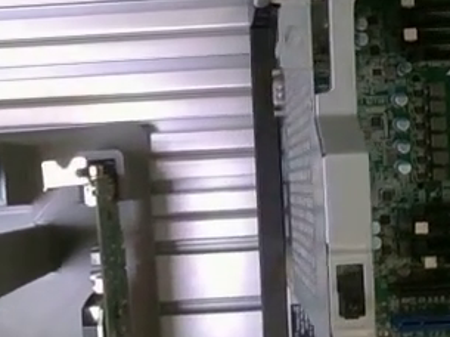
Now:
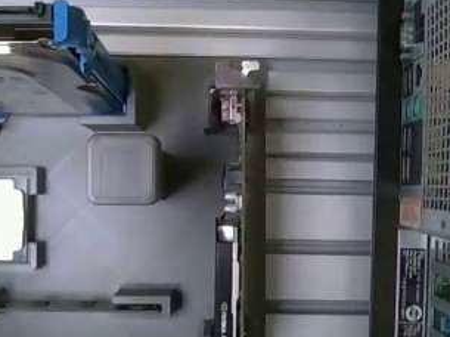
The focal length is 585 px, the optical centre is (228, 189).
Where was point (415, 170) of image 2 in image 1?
[290, 231]
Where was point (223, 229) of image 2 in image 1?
[91, 311]
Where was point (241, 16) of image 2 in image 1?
[118, 81]
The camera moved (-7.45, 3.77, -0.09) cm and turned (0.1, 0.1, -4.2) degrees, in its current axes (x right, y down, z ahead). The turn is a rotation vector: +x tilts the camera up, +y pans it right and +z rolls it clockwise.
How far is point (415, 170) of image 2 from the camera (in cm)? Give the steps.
Match in image 1: (290, 231)
Lens distortion: small
With the camera's turn undone = (290, 231) rotated by (-0.1, -0.1, 4.2) degrees = (286, 236)
Shift in x = 286 - 415 = -129 px
Pixels from centre = 286 - 228 = 58 px
Depth = (focal length · move right - pixels from centre · move ahead) / shift = (585 · (-7.45) - 58 · (-0.09)) / (-129) = (-4358.25 - (-5.22)) / (-129) = -4353.03 / (-129) = 33.7 cm
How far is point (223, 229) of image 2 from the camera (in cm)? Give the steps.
Match in image 1: (91, 311)
Lens distortion: small
With the camera's turn undone = (91, 311) rotated by (-0.1, -0.1, 4.2) degrees = (81, 302)
Shift in x = 81 - 223 = -142 px
Pixels from centre = 81 - 228 = -147 px
Depth = (focal length · move right - pixels from centre · move ahead) / shift = (585 · (-7.45) - (-147) · (-0.09)) / (-142) = (-4358.25 - 13.23) / (-142) = -4371.48 / (-142) = 30.8 cm
